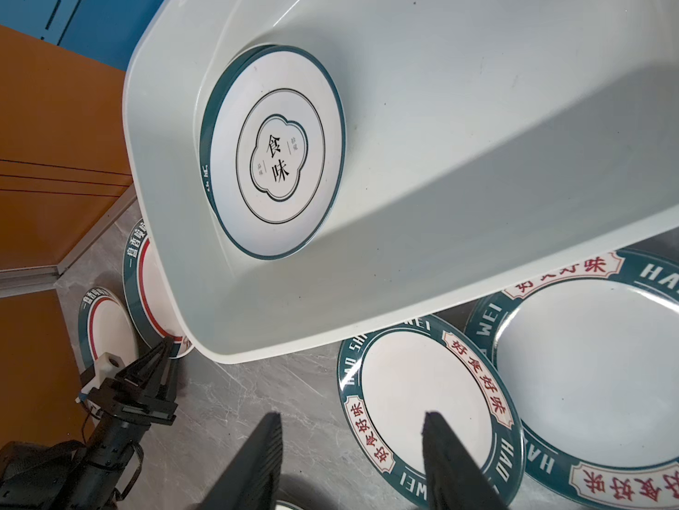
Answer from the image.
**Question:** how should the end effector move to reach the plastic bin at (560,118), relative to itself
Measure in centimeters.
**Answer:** 15.6 cm right, 6.6 cm up and 18.0 cm forward, gripper frame.

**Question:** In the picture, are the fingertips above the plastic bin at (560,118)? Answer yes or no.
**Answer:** No.

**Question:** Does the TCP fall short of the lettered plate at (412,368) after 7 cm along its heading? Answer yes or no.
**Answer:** yes

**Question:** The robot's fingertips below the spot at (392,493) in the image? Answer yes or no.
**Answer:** No.

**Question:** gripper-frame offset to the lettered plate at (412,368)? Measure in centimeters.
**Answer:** The hand-frame displacement from the fingertips to the lettered plate at (412,368) is 6.0 cm right, 13.6 cm down and 15.2 cm forward.

